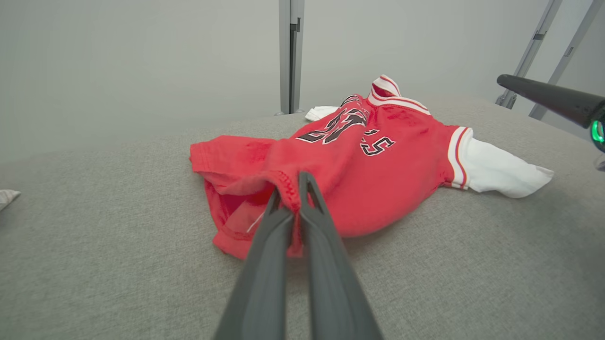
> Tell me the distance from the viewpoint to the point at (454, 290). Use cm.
17.2 centimetres
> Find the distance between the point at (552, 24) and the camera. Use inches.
31.1 inches
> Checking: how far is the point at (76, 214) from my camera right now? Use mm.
217 millimetres
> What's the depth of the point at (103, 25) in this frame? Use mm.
473 millimetres
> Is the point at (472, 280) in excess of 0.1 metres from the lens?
yes
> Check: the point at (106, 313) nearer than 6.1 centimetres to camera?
no
